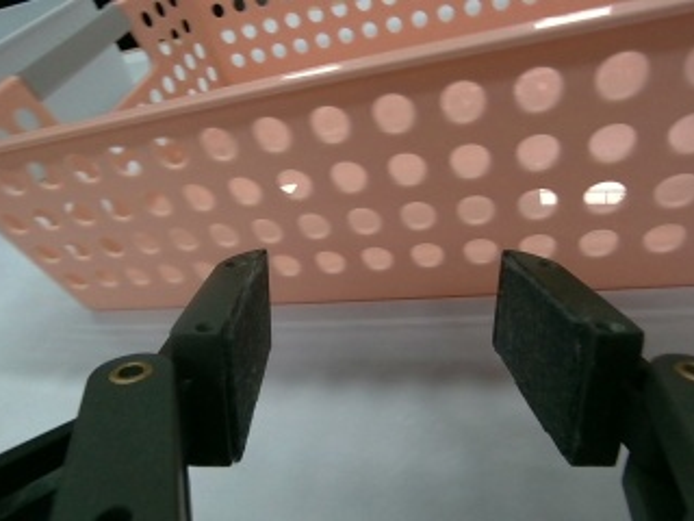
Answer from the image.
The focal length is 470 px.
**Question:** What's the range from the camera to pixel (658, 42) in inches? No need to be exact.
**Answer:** 3

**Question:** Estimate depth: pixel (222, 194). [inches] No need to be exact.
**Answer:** 5

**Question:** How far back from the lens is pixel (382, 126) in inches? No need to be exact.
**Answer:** 4

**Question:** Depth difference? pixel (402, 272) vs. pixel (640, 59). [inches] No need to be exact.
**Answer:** 2

